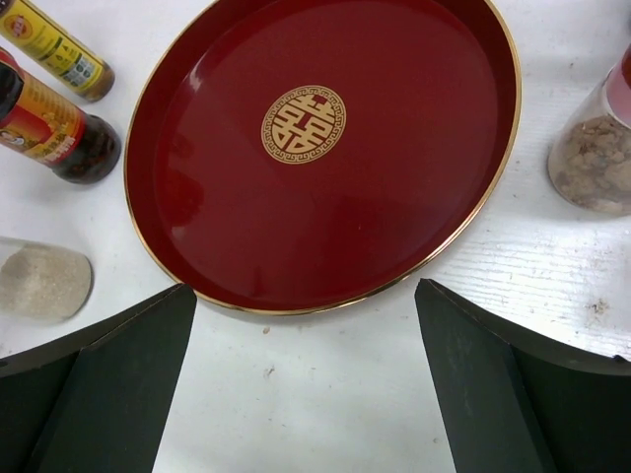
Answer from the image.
which way to nudge the arm for the yellow-capped sauce bottle seen at (27, 27), left or right Answer: Left
how far do the fingers have to go forward to get to the round dark-red tray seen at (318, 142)
Use centimetres. Answer: Around 16.4 cm
Within 3 cm, is the end effector aimed at the round dark-red tray? Answer: No
Give the along-axis distance from the fingertip plane to the yellow-capped sauce bottle seen at (27, 27). Use centimetres. Answer: Around 26.4 cm
